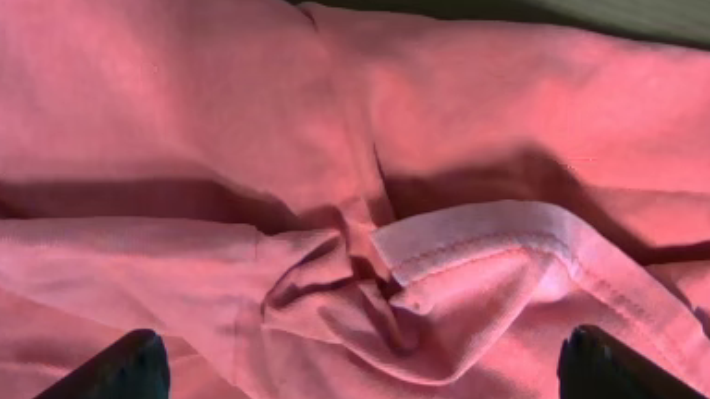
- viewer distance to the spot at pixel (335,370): 199mm
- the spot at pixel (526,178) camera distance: 211mm
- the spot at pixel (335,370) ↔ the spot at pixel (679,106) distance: 155mm
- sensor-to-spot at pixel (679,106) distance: 216mm
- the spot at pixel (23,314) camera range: 202mm
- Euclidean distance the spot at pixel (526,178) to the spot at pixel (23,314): 176mm
